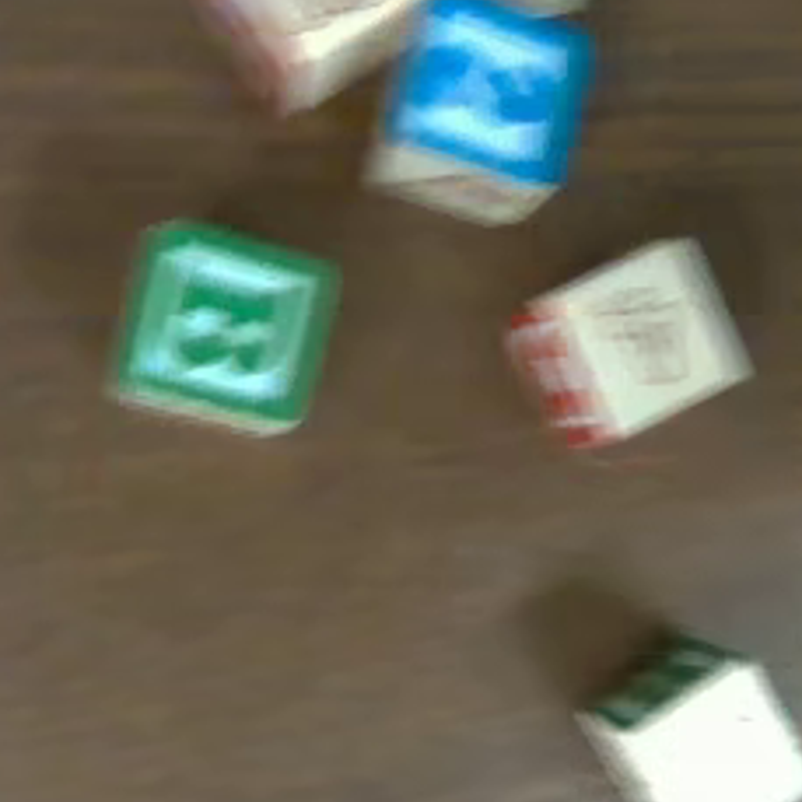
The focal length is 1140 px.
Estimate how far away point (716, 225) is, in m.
0.253
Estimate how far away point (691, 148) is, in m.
0.251
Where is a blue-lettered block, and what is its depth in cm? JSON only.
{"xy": [485, 103], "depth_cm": 20.6}
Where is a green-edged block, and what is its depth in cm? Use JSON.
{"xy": [229, 309], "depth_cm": 19.7}
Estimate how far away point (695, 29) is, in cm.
25.0
